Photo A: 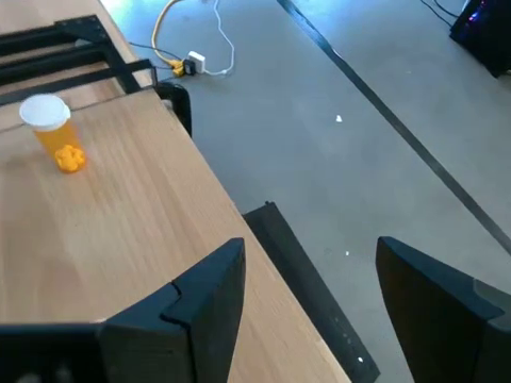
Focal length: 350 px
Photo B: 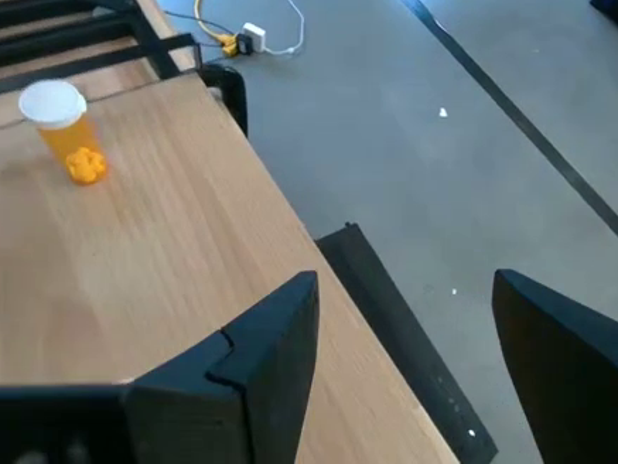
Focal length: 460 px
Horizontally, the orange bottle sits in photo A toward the left.
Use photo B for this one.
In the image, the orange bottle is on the left.
